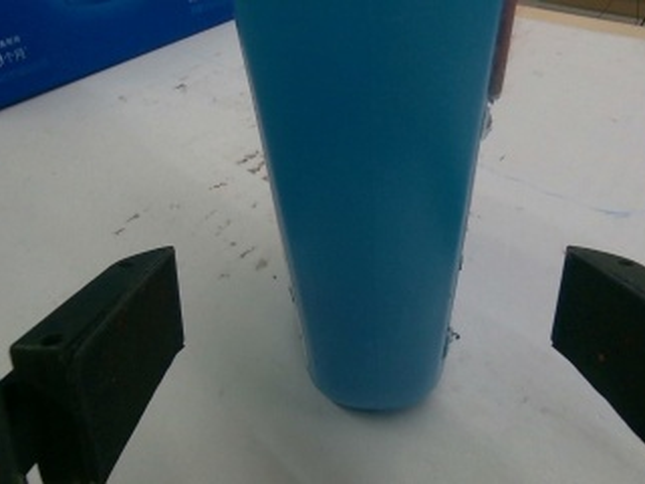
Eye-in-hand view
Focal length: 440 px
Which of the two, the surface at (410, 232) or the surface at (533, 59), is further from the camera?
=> the surface at (533, 59)
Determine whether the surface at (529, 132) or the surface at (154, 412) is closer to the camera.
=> the surface at (154, 412)
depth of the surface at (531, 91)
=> 27.0 cm
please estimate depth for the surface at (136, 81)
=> 33.2 cm
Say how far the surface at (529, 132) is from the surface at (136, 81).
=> 27.8 cm
